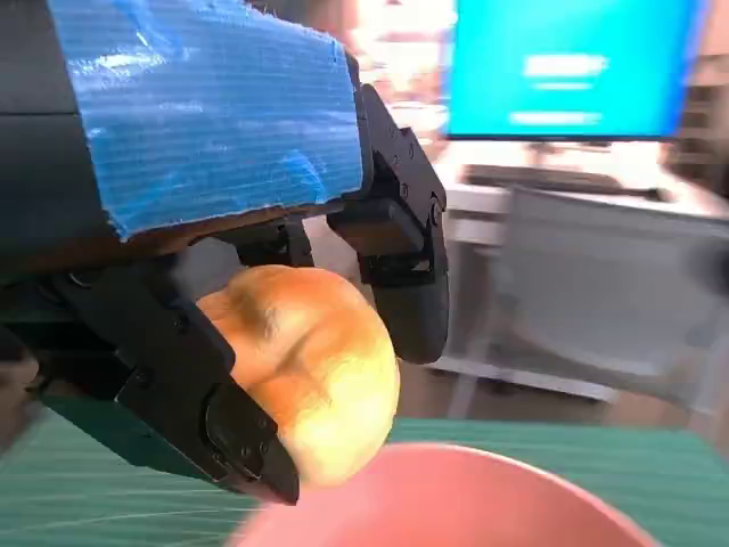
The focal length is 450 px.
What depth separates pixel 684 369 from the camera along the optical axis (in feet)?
3.346

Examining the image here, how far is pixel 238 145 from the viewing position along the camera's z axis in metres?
0.065

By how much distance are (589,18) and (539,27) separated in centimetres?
12.0

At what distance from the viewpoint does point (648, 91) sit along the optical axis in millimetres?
1161

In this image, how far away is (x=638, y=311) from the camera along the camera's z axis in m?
0.998

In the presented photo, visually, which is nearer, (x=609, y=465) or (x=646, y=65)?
(x=609, y=465)

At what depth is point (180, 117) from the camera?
0.190ft

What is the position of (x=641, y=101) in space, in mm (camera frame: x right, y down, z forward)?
(740, -463, 1174)

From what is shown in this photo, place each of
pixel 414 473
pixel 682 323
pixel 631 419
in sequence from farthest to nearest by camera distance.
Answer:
pixel 631 419 > pixel 682 323 > pixel 414 473

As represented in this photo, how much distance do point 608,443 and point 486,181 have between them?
2.914 feet

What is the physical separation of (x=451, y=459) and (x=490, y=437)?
162 mm

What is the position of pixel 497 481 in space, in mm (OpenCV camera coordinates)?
(75, 114, 248)

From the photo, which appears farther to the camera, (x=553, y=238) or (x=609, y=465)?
(x=553, y=238)

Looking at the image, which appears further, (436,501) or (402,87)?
(402,87)

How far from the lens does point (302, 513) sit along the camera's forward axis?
227mm

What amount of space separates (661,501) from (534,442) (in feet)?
0.319

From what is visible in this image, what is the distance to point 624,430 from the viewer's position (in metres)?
0.415

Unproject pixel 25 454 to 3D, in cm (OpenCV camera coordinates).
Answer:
(-26.9, 14.2, 35.3)

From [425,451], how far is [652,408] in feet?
5.377

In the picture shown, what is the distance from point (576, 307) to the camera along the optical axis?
3.418 feet

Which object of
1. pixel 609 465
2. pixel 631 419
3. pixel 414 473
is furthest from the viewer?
pixel 631 419

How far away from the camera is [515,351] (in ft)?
3.782

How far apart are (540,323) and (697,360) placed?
343 mm
